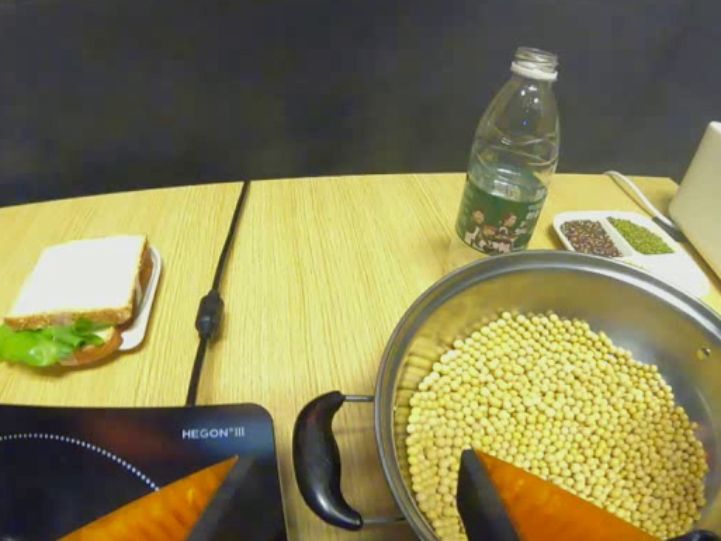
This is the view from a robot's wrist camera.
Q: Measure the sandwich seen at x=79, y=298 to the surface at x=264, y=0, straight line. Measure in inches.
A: 11.4 inches
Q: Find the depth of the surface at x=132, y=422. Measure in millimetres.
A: Around 124 millimetres.
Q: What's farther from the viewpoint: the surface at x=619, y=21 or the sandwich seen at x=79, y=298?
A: The surface at x=619, y=21 is farther.
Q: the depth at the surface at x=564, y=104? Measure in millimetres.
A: Its depth is about 395 millimetres.
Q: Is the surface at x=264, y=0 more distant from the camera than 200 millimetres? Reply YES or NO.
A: YES
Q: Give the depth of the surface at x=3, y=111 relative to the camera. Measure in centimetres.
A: It's 30.1 centimetres away.
